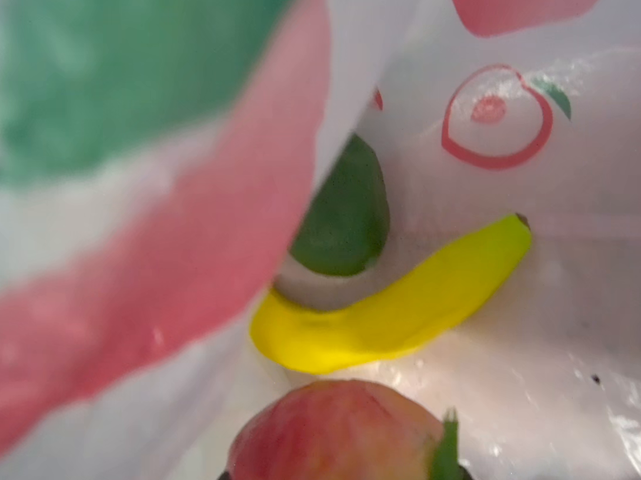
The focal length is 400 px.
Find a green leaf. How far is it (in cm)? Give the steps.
Pixel: (542, 82)
Edge pixels: (535, 76), (571, 109)
Apparent size = √((571 - 535)² + (109 - 76)²) = 49 px
Real size ≈ 2.3 cm
Depth = focal length × real size / apparent size = 400 × 2.3 / 49 = 18.8 cm
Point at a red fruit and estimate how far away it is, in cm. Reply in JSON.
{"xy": [338, 447], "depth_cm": 7.3}
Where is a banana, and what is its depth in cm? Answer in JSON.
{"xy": [314, 342], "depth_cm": 22.4}
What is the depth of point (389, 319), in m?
0.209
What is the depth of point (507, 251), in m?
0.190
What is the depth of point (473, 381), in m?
0.192
